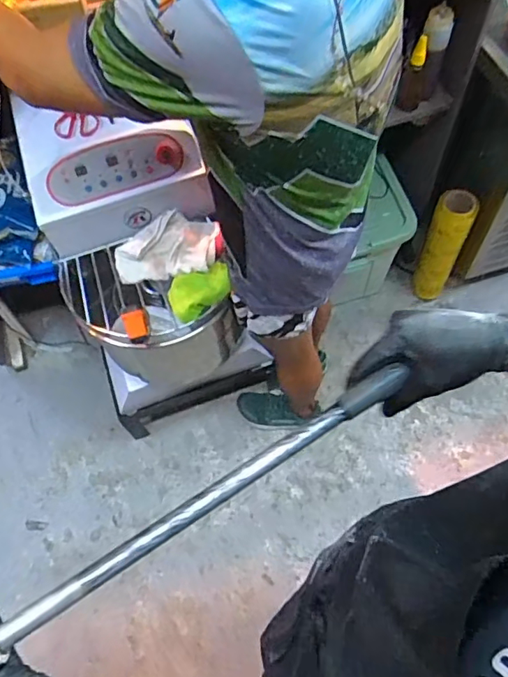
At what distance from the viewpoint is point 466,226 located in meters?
1.52

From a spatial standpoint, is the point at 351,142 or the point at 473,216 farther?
the point at 473,216

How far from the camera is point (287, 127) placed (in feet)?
2.09

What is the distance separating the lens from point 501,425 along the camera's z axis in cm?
162.8

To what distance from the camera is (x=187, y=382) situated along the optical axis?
4.868 feet

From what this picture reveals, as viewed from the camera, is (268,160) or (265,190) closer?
(268,160)

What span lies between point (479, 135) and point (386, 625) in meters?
1.38

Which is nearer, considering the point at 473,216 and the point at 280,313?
the point at 280,313

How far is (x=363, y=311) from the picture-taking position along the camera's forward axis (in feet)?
6.13

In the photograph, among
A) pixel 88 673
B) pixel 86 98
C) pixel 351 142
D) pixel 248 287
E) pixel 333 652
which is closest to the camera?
pixel 333 652

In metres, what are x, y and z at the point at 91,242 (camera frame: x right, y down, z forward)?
(-0.351, -0.207, 1.135)

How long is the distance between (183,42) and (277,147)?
17.5cm

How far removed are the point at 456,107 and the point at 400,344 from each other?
1253mm

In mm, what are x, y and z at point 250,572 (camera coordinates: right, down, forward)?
(-9, 661, 1483)

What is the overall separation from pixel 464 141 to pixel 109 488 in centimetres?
144.1

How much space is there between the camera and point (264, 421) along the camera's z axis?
5.414 ft

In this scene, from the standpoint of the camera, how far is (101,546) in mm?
1538

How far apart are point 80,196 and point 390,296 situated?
1205 millimetres

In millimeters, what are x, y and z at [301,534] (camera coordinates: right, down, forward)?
(140, 575, 1537)

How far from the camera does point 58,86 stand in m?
0.65

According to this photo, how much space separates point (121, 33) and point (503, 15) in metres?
1.10

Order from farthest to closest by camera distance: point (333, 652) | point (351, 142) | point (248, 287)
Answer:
point (248, 287) → point (351, 142) → point (333, 652)

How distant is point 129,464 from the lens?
5.450 feet
